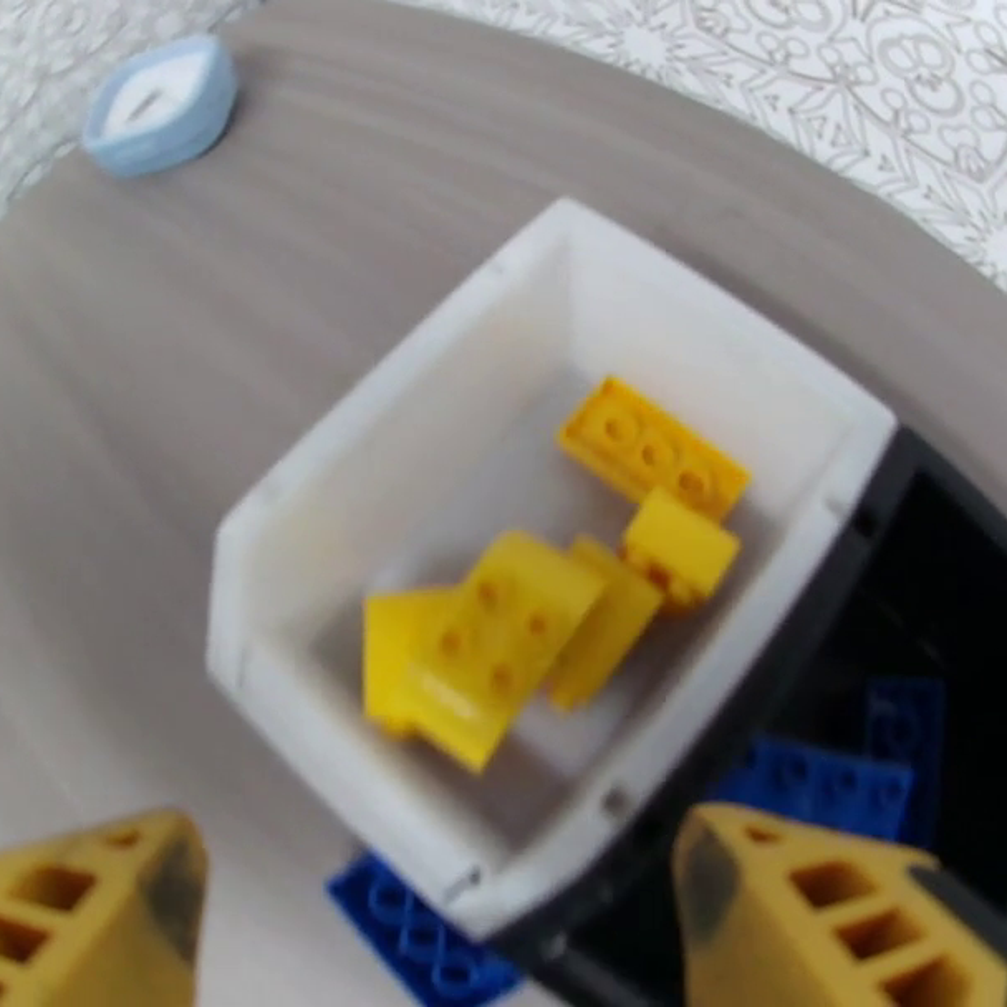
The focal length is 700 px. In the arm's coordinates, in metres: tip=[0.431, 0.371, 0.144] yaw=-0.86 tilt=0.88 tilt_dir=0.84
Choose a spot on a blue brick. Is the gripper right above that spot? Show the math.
Blue brick: pixel (433, 959)
Spot straight below the gripper: (522, 813)
Error right in the image: about -0.026 m
Error up in the image: about -0.049 m
Image right, in the arm's axes = (cos(yaw), sin(yaw)) = (cos(-0.86), sin(-0.86)) = (0.652, -0.758)
Image up, in the arm's axes = (-sin(yaw), cos(yaw)) = (0.758, 0.652)
Move = error right * image right + error up * image up = -0.026 * (0.652, -0.758) + (-0.049) * (0.758, 0.652) = (-0.054, -0.012) m
New position = tip + move = (0.431, 0.371) + (-0.054, -0.012) = (0.377, 0.359) m
Distance to move = sqrt((-0.054)^2 + (-0.012)^2) = 0.055 m
Lined up (within 0.02 m)? 0.055 >= 0.02, so no
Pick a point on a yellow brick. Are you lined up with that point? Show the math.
Yellow brick: pixel (626, 438)
Spot straight below the gripper: (522, 813)
Error right in the image: about 0.042 m
Error up in the image: about 0.124 m
Image right, in the arm's axes = (cos(yaw), sin(yaw)) = (cos(-0.86), sin(-0.86)) = (0.652, -0.758)
Image up, in the arm's axes = (-sin(yaw), cos(yaw)) = (0.758, 0.652)
Move = error right * image right + error up * image up = 0.042 * (0.652, -0.758) + 0.124 * (0.758, 0.652) = (0.121, 0.049) m
New position = tip + move = (0.431, 0.371) + (0.121, 0.049) = (0.552, 0.420) m
Distance to move = sqrt(0.121^2 + 0.049^2) = 0.131 m
Lined up (within 0.02 m)? 0.131 >= 0.02, so no
